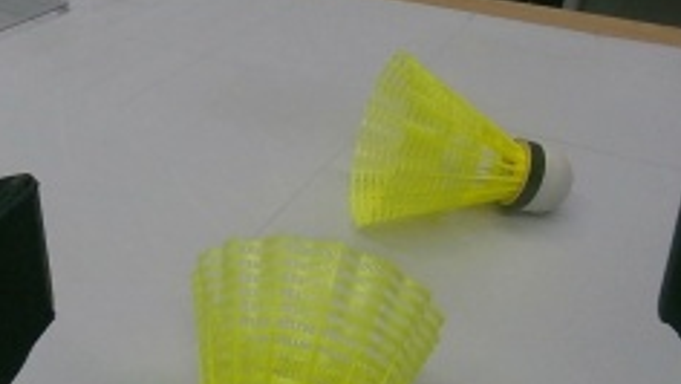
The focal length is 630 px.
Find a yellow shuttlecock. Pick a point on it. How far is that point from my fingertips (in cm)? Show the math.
Where the fingertips would meet: at (351, 215), depth ≈ 11.2 cm
Yellow shuttlecock: at (318, 321), depth ≈ 13.4 cm
Forward = object depth − fingertip depth = 13.4 − 11.2 = 2.2 cm
Right of the fingertips ≈ -0.5 cm
Down from the fingertips ≈ 2.4 cm
Straight-line distance = √(forward² + right² + down²) = √(2.2² + (-0.5)² + 2.4²) = 3.3 cm
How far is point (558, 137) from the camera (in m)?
0.292
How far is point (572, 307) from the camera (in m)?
0.204
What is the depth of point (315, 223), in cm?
24.0
